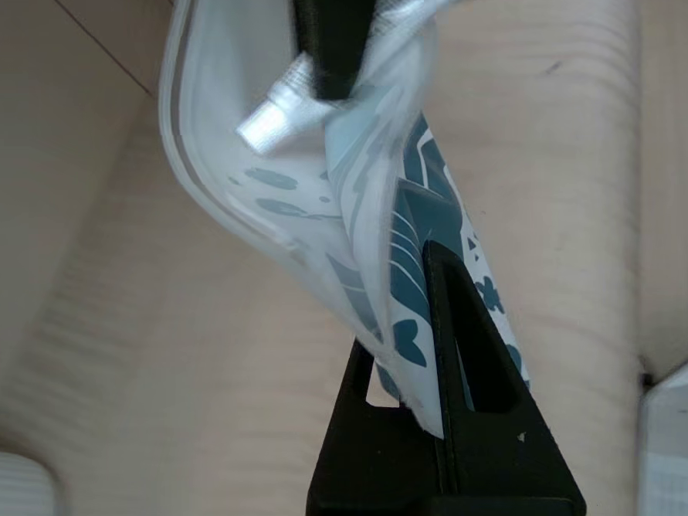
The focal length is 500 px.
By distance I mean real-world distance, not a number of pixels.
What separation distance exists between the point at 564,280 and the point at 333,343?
0.374ft

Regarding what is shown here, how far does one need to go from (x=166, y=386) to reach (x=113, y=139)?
0.739 ft

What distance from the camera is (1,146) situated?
34.6 centimetres

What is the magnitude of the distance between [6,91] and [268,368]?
0.861 feet

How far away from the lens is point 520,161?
0.841ft

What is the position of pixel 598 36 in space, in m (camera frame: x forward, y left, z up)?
(0.278, -0.144, 0.125)

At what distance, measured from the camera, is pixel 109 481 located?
269mm

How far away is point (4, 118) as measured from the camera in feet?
1.142

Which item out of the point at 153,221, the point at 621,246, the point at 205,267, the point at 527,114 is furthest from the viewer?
the point at 153,221

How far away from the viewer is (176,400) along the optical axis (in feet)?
0.907

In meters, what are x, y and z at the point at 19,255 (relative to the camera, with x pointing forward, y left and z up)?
(0.357, 0.220, 0.002)

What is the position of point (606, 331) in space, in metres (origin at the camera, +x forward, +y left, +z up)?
(0.207, -0.112, -0.032)

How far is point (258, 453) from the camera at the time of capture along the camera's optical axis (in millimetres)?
241

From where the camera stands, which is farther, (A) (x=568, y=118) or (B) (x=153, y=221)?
(B) (x=153, y=221)

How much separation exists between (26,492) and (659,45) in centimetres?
144.3

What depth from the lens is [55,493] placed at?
0.907ft

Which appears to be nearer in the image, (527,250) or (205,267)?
(527,250)

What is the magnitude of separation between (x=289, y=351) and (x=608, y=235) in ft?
0.542

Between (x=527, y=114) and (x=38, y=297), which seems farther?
(x=38, y=297)

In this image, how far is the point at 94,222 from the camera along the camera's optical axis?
390 mm

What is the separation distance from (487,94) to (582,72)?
0.168 feet

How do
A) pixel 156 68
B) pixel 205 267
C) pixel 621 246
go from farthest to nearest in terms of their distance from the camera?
pixel 156 68 → pixel 205 267 → pixel 621 246

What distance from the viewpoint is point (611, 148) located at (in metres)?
0.247
